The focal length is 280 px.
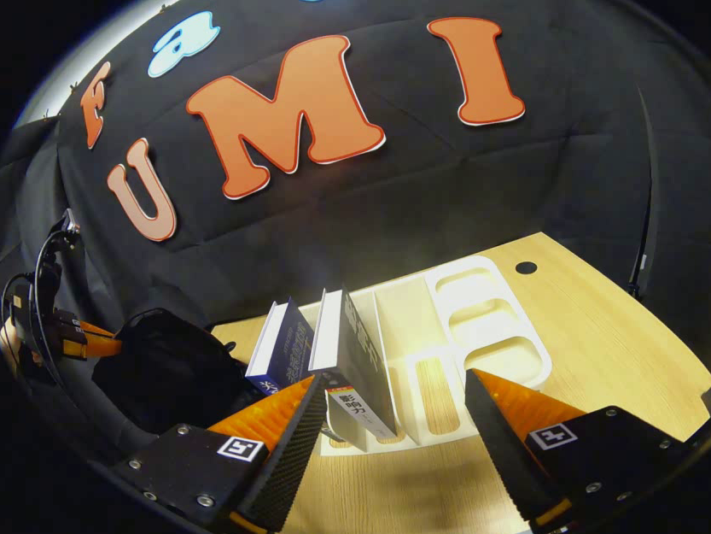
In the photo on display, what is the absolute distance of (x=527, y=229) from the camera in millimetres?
661

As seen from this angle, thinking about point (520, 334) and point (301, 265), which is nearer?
point (520, 334)

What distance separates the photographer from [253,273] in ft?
2.312

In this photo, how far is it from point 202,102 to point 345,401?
63.9 cm

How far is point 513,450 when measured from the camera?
6.4 cm

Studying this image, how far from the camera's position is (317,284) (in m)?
0.738

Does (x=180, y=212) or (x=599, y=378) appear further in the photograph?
(x=180, y=212)

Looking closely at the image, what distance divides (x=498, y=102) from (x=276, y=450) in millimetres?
639

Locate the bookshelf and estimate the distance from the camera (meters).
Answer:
[483, 320], 0.317 meters

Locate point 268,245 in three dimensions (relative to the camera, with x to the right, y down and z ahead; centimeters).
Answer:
(-21.2, -5.7, 64.3)

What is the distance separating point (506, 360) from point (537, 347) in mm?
39

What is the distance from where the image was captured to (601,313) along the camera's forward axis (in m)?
0.367

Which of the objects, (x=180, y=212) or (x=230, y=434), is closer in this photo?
(x=230, y=434)

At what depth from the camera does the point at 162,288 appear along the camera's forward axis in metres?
0.675

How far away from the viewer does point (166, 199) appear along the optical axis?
1.767 feet

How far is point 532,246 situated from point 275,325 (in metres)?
0.691

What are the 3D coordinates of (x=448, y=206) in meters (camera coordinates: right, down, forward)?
(0.211, -0.157, 0.589)

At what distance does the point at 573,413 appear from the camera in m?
0.070
